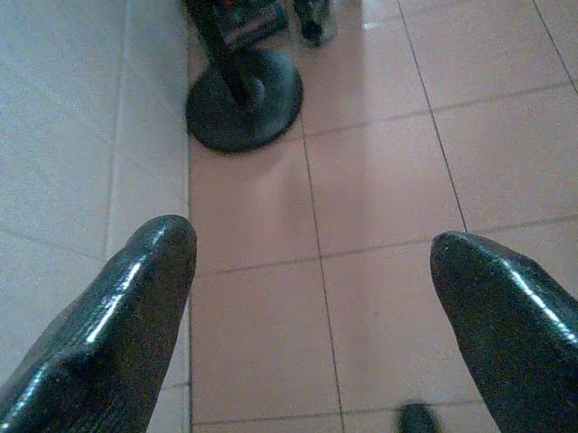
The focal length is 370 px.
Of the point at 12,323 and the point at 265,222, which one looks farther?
the point at 265,222

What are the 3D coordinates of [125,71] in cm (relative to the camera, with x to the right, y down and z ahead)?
(-29.4, -25.3, 64.1)

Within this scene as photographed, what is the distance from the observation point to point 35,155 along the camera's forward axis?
432 millimetres

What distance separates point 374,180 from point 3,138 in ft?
2.141

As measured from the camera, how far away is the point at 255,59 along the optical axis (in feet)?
3.087

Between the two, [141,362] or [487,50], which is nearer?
[141,362]

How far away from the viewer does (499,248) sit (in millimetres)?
80

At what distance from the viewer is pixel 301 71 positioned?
0.954 metres

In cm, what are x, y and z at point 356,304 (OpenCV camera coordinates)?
(12.5, 17.8, 73.9)

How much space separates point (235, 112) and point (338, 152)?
275mm

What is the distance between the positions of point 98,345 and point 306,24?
1.030 m

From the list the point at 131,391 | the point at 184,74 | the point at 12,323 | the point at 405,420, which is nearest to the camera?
the point at 131,391

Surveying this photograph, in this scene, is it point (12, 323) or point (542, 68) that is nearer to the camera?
point (12, 323)

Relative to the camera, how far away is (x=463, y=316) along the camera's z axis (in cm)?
8.6

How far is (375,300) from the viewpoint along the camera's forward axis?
732mm

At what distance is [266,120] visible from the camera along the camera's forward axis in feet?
2.901

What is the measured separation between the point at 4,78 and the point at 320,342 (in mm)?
639

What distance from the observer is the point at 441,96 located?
0.848 m

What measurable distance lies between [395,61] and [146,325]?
37.94 inches

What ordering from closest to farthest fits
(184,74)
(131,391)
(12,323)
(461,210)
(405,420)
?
(131,391) < (12,323) < (405,420) < (461,210) < (184,74)

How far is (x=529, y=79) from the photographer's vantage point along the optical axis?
2.679 feet

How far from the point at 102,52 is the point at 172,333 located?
645mm

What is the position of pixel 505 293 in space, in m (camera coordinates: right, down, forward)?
(0.040, 0.015, 0.070)
